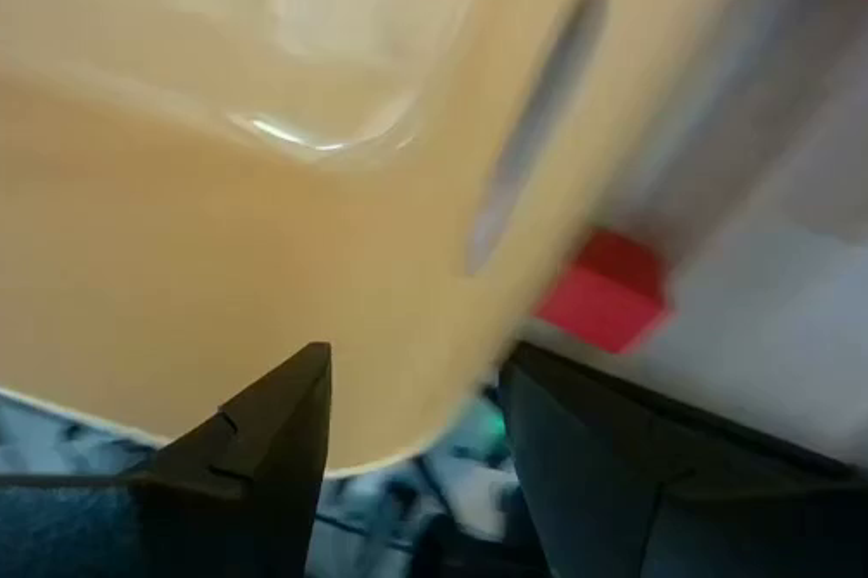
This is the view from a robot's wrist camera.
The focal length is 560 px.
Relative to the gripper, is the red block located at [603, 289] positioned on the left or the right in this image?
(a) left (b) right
b
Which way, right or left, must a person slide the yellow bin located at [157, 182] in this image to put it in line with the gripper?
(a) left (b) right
b
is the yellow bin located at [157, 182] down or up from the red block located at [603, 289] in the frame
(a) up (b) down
a
